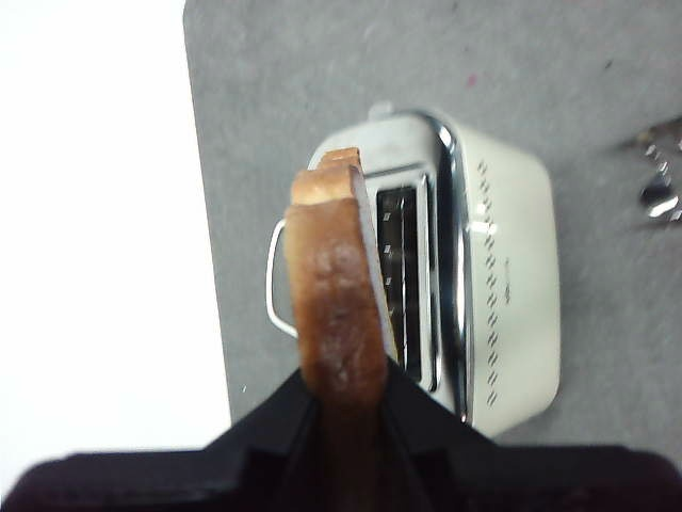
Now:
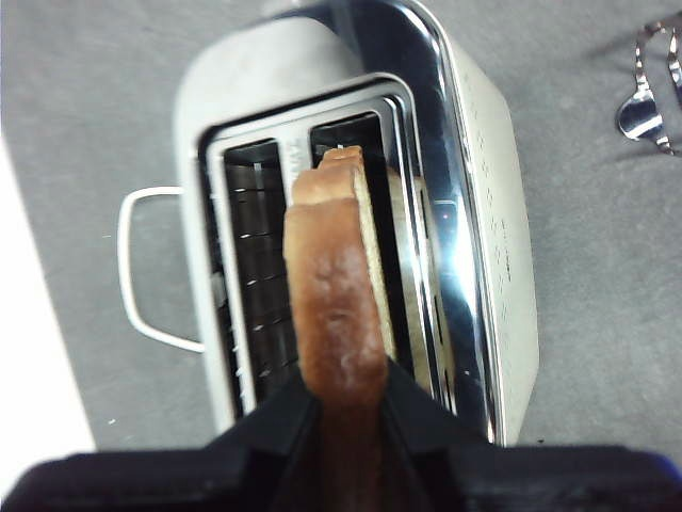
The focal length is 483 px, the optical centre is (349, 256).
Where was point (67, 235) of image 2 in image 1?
[235, 247]
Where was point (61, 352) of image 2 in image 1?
[218, 333]
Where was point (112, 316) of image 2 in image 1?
[256, 310]
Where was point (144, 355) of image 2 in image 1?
[273, 343]
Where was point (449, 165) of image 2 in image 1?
[453, 222]
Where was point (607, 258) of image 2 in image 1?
[626, 307]
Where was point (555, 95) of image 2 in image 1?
[593, 173]
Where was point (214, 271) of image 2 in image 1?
hidden
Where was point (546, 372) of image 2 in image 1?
[570, 396]
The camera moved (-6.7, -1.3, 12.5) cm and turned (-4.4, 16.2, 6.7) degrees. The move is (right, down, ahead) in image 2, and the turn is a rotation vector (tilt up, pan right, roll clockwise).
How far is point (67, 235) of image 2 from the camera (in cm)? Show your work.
Same point in image 1: (235, 247)
Lens distortion: small
Corrected for the turn = (235, 247) rotated by (4.4, -16.2, -6.7) degrees = (73, 230)
Parallax in x = 73 - 67 = 6 px, too small to triangulate
Depth ≈ 58.7 cm
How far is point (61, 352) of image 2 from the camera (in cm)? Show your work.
Same point in image 1: (218, 333)
Lens distortion: small
Corrected for the turn = (218, 333) rotated by (4.4, -16.2, -6.7) degrees = (67, 327)
Parallax in y = 327 - 352 = -25 px
Pixels from centre = 327 - 256 = 71 px
Depth = (focal length * move down - pixels from centre * move ahead) / parallax = (483 * (-1.3) - 71 * 12.5) / (-25) = (-627.9 - 887.5) / (-25) = -1515.4 / (-25) = 60.6 cm
